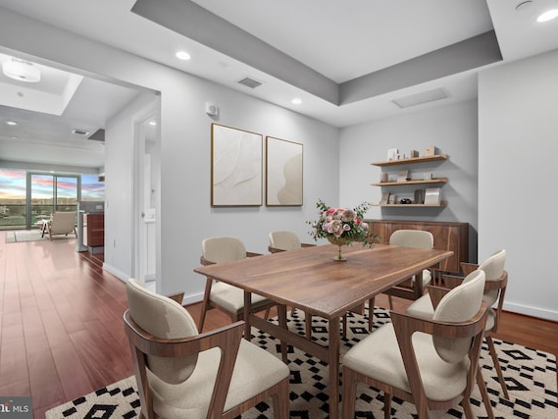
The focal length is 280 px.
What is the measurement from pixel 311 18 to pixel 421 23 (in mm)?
1134

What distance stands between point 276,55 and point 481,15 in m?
2.09

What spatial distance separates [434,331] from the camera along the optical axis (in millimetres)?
982

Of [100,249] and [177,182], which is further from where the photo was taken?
[100,249]

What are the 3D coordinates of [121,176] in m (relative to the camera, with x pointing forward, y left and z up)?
(4.35, 2.45, 0.52)

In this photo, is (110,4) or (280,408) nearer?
(280,408)

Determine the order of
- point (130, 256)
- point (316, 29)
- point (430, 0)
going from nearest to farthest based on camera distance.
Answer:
point (430, 0), point (316, 29), point (130, 256)

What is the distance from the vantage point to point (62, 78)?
4.06 m

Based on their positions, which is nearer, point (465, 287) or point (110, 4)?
point (465, 287)

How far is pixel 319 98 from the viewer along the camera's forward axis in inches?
157

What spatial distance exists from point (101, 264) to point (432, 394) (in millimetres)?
5769

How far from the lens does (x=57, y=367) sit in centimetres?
196

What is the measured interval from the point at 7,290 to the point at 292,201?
3.99 meters

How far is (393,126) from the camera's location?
4.88 meters

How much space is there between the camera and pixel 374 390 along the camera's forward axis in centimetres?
175

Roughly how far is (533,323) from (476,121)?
2734mm

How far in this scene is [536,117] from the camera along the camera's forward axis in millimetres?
2867

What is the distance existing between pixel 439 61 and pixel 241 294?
352 cm

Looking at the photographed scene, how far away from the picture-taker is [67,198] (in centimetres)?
1215

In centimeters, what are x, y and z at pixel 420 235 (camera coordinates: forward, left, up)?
(290, -146, -26)

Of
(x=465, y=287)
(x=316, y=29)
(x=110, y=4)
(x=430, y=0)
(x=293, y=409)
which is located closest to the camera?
(x=465, y=287)

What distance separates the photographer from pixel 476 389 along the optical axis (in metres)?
1.73

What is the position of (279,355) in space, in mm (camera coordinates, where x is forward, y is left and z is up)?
(2086, -7, -1084)
